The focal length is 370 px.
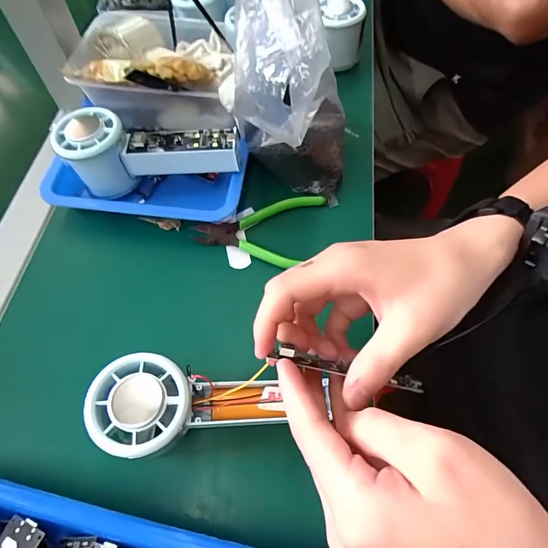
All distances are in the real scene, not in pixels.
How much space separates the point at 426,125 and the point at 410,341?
57.5 centimetres

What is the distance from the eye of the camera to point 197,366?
0.341 metres

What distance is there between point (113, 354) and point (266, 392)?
0.165m

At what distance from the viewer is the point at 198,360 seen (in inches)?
13.44

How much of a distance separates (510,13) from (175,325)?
0.480m

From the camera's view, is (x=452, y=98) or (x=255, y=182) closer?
(x=255, y=182)

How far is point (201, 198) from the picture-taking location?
355 mm

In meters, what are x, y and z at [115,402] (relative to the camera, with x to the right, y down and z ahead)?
(-0.091, 0.074, 0.214)

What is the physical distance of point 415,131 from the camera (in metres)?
0.655

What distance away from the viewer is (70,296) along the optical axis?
1.078 feet

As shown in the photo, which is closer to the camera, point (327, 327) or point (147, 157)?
point (327, 327)

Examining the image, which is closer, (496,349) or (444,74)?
(496,349)

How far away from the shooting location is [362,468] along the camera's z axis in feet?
0.514

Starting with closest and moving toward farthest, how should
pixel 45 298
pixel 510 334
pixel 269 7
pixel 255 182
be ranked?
1. pixel 269 7
2. pixel 510 334
3. pixel 45 298
4. pixel 255 182

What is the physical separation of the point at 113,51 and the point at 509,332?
431 millimetres

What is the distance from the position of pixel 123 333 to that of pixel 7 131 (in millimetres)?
520

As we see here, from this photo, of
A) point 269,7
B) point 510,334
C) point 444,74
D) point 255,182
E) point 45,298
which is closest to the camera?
point 269,7

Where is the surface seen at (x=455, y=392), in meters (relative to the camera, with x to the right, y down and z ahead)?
(0.144, 0.095, 0.297)

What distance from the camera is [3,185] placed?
0.679m

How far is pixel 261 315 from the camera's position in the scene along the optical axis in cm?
20.8

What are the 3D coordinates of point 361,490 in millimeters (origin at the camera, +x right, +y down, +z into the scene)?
(35, 86, 148)

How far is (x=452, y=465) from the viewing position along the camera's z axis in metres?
0.147

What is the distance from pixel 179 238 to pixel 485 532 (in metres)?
0.289
